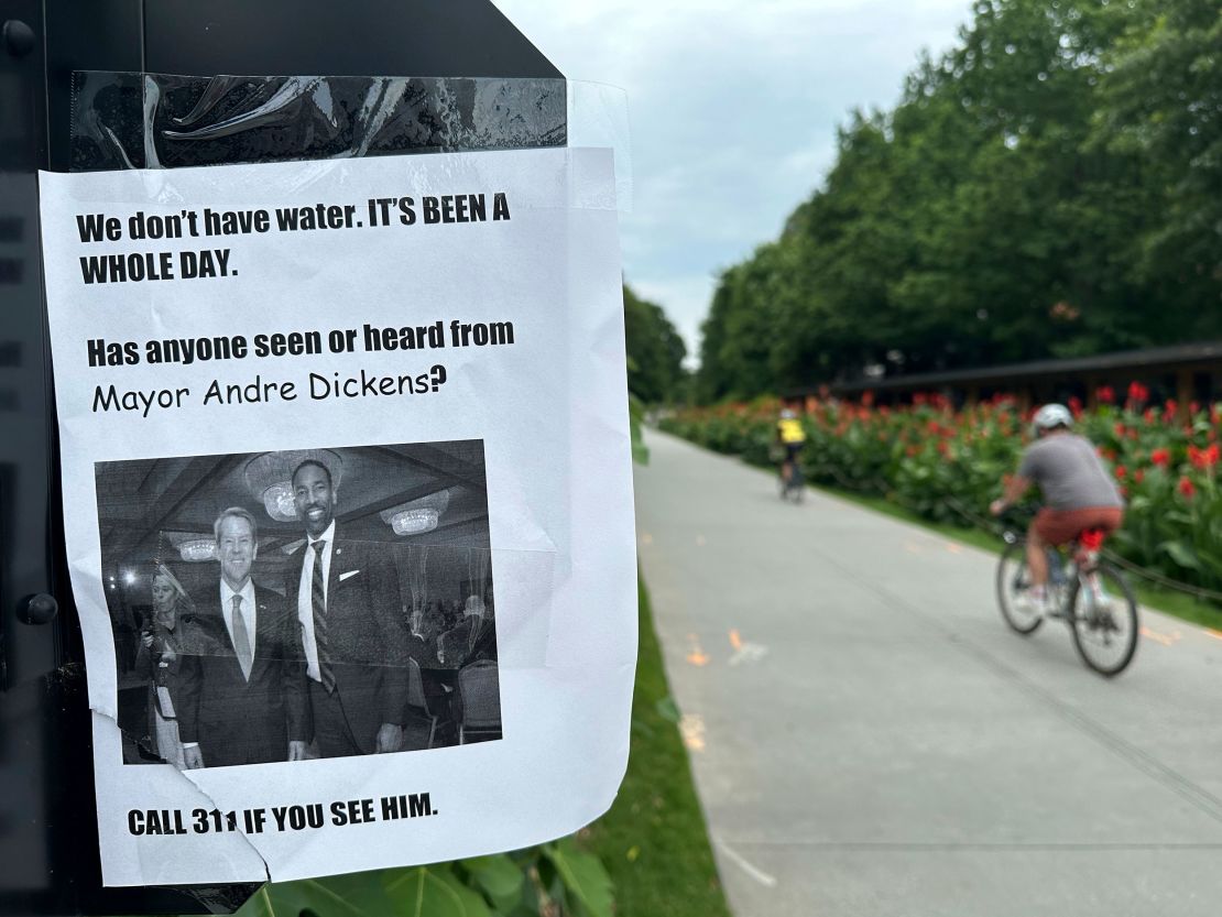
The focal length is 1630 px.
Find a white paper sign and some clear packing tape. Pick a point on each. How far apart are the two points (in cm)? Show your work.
White paper sign: pixel (347, 504), depth: about 62.3 cm
Clear packing tape: pixel (335, 120), depth: about 62.6 cm
Difference across the image: about 14.7 cm
Depth difference = 62.6 - 62.3 = 0.3 cm
Straight-line distance = sqrt(difference across the image^2 + depth difference^2) = sqrt(14.7^2 + 0.3^2) = 14.7 cm
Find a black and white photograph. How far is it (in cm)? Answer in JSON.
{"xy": [299, 602], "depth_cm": 62.5}
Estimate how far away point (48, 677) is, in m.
0.617
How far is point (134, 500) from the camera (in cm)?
61.7
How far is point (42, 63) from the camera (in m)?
0.608
